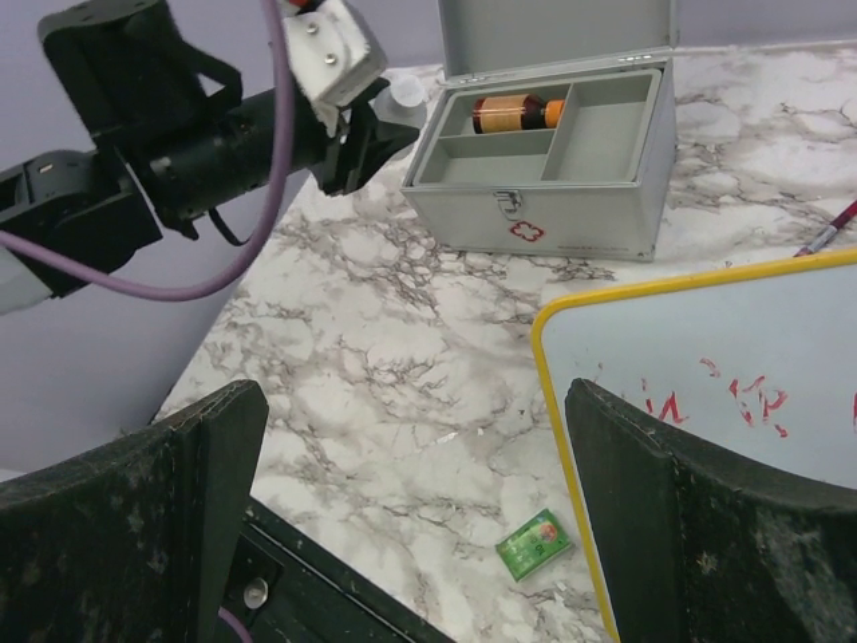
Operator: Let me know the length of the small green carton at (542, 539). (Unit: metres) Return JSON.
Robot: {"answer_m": 0.057}
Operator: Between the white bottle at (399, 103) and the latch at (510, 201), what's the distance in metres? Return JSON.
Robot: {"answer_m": 0.152}
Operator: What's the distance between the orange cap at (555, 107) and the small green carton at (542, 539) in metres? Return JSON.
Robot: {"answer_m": 0.414}
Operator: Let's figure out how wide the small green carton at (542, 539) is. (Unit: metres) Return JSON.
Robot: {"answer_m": 0.032}
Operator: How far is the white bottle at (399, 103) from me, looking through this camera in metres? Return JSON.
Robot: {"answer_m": 0.411}
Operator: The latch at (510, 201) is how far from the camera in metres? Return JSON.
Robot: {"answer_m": 0.510}
